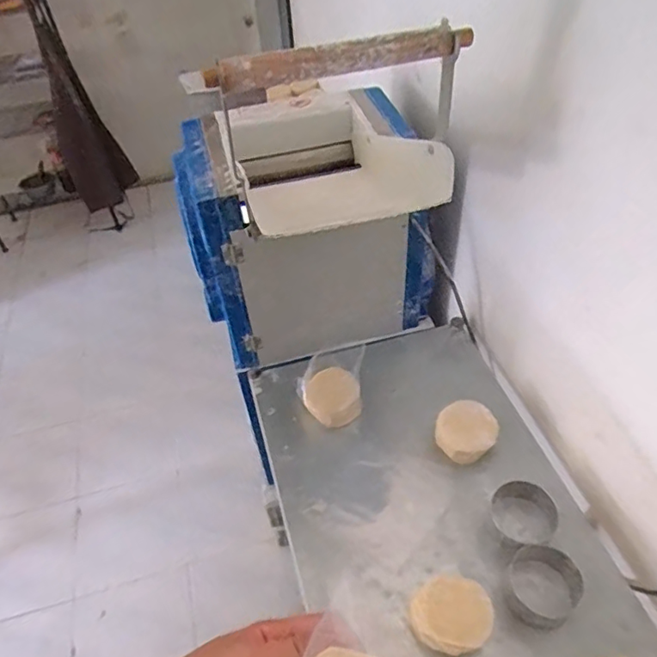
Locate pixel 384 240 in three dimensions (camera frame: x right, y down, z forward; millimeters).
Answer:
(94, -148, 914)

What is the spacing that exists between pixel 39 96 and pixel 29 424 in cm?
138.7

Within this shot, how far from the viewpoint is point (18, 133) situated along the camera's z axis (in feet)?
7.862

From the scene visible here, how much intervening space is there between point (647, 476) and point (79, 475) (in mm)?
1613

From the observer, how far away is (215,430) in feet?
5.848

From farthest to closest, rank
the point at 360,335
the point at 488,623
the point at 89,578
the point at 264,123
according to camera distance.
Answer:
1. the point at 89,578
2. the point at 360,335
3. the point at 264,123
4. the point at 488,623

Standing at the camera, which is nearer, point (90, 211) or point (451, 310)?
point (451, 310)

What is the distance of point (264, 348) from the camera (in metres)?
1.012

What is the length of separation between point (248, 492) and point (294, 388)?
0.803 metres

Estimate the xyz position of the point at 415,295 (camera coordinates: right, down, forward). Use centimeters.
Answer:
(16.3, -6.2, 102.0)

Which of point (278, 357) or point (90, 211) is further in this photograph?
point (90, 211)

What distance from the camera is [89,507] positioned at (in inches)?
64.25

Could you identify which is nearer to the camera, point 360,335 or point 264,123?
point 264,123

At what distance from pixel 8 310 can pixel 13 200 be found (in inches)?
25.38

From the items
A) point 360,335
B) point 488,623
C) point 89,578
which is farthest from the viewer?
point 89,578

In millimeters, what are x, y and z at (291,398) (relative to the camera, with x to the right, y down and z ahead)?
(-58, 112, 872)

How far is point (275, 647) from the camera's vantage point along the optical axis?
34.3cm

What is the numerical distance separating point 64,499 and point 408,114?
146.5 cm

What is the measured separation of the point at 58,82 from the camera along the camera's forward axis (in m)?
2.308

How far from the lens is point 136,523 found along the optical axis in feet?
5.197

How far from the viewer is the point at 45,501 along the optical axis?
1659 mm

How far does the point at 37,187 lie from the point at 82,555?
5.742ft

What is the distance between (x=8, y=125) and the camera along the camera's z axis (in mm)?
2344
